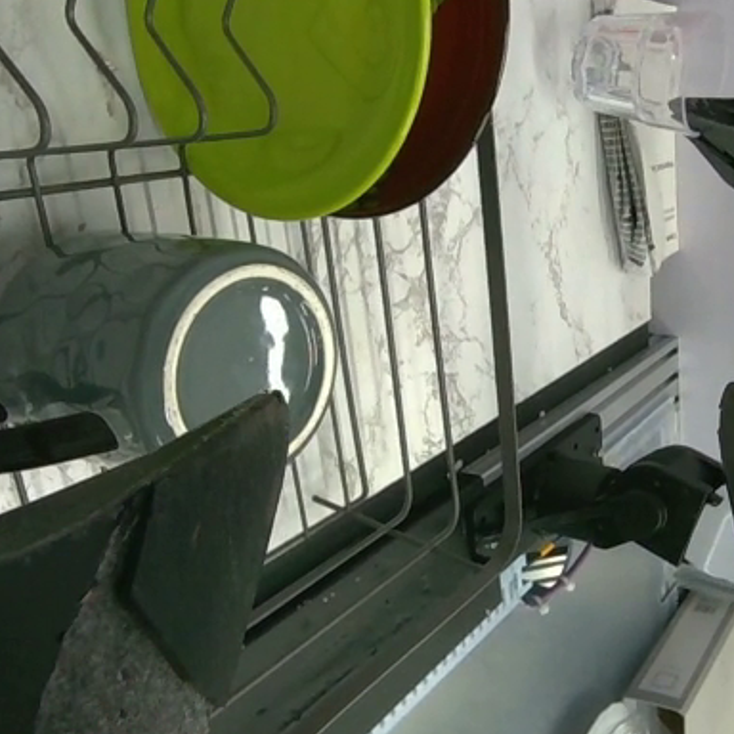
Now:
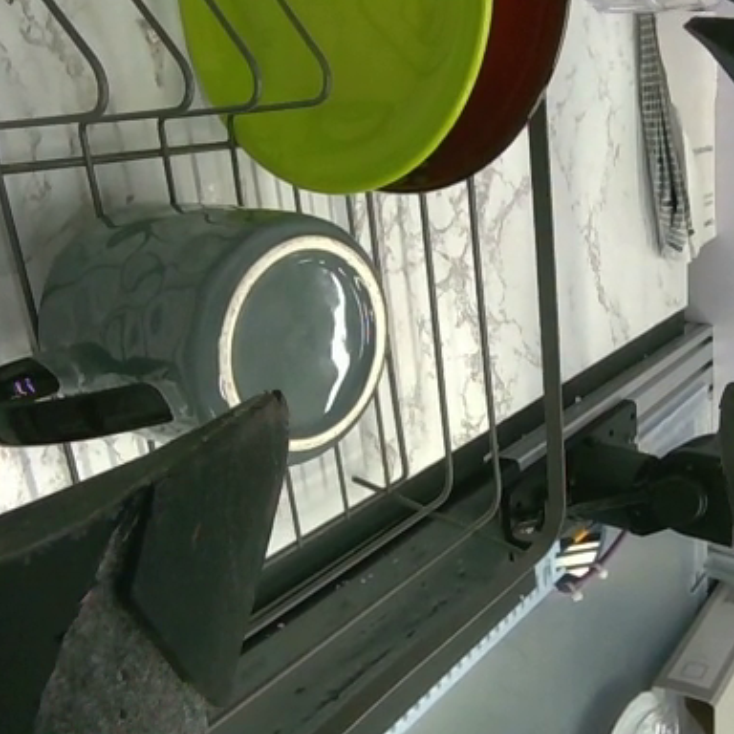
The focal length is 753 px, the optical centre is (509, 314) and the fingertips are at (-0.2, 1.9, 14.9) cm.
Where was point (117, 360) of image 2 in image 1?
[64, 388]
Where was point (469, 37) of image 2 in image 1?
[410, 64]
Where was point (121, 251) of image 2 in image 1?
[70, 280]
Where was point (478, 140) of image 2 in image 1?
[427, 163]
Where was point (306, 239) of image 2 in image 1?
[252, 268]
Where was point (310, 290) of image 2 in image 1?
[255, 317]
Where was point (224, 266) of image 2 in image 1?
[169, 295]
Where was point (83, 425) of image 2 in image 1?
[30, 454]
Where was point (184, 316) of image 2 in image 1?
[129, 345]
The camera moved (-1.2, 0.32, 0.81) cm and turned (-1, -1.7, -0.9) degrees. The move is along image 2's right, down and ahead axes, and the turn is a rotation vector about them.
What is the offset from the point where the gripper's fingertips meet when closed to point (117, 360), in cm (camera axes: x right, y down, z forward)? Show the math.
Same point in image 1: (64, 388)
Lens distortion: small
Without the rotation = (64, 388) rotated by (1, 1.7, 0.9) degrees = (93, 367)
Disparity in x = 93 - 117 = -24 px
Pixels from centre = 93 - 509 = -416 px
Depth = (focal length * move right - pixels from centre * move ahead) / disparity = (753 * (-1.2) - (-416) * 0.81) / (-24) = (-903.6 - (-336.96)) / (-24) = -566.64 / (-24) = 23.6 cm
Right of the camera = (x - centre x) * depth / focal length = (117 - 509) * 23.6 / 753 = -12.3 cm
Down from the camera = (y - centre y) * depth / focal length = (360 - 314) * 23.6 / 753 = 1.4 cm
Offset = (right, down, depth) - fingertips = (-12.3, 1.4, 23.6) - (-0.2, 1.9, 14.9) = (-12.1, -0.5, 8.7) cm
Between the fingers? no
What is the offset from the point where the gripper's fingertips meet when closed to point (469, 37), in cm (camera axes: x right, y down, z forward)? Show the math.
Same point in image 1: (410, 64)
Lens distortion: small
Without the rotation = (410, 64) rotated by (1, 1.7, 0.9) degrees = (436, 49)
Disparity in x = 436 - 469 = -33 px
Pixels from centre = 436 - 509 = -73 px
Depth = (focal length * move right - pixels from centre * move ahead) / disparity = (753 * (-1.2) - (-73) * 0.81) / (-33) = (-903.6 - (-59.13)) / (-33) = -844.47 / (-33) = 25.6 cm
Right of the camera = (x - centre x) * depth / focal length = (469 - 509) * 25.6 / 753 = -1.4 cm
Down from the camera = (y - centre y) * depth / focal length = (37 - 314) * 25.6 / 753 = -9.4 cm
Offset = (right, down, depth) - fingertips = (-1.4, -9.4, 25.6) - (-0.2, 1.9, 14.9) = (-1.2, -11.3, 10.7) cm
Between the fingers? no
